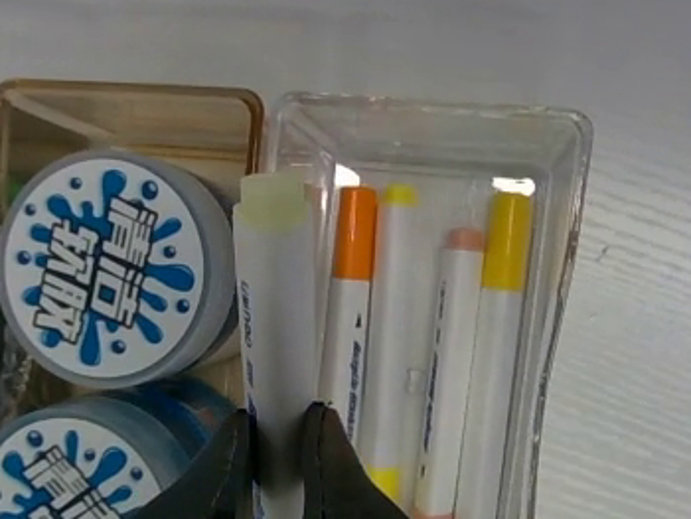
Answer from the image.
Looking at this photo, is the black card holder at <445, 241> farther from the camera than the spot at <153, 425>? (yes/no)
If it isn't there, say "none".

none

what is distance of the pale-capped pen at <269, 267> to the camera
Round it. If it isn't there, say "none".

12 cm

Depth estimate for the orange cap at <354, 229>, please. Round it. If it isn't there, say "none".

25 cm

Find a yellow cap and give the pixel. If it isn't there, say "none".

<512, 241>

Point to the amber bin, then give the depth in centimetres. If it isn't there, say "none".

<131, 107>, 21 cm

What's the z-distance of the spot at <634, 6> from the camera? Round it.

25 cm

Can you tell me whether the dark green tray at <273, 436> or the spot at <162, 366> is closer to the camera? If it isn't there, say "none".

none

